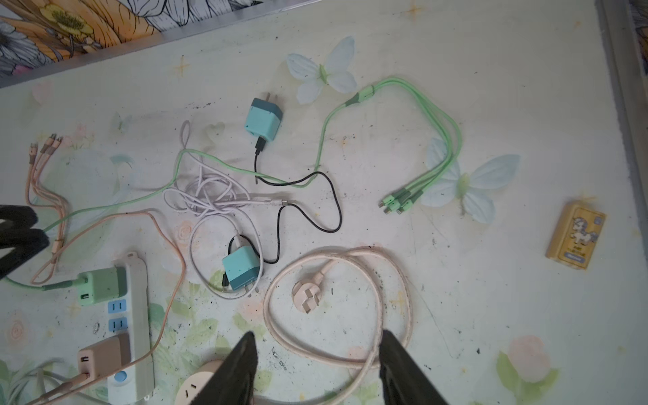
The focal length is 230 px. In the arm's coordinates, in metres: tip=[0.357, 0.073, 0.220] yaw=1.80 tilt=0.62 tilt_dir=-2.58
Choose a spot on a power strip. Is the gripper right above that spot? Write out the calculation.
Power strip: at (131, 384)
Where the gripper would land: (351, 273)
Gap right in the image ~ -0.309 m
Gap up in the image ~ -0.146 m
Image right, in the arm's axes = (cos(yaw), sin(yaw)) = (cos(1.80), sin(1.80)) = (-0.227, 0.974)
Image up, in the arm's axes = (-sin(yaw), cos(yaw)) = (-0.974, -0.227)
Move = gap right * image right + gap up * image up = -0.309 * (-0.227, 0.974) + (-0.146) * (-0.974, -0.227) = (0.212, -0.268) m
New position = tip + move = (0.357, 0.073) + (0.212, -0.268) = (0.569, -0.195) m
Distance to move = sqrt(0.212**2 + (-0.268)**2) = 0.342 m
Lined up (within 0.02 m)? 0.342 >= 0.02, so no
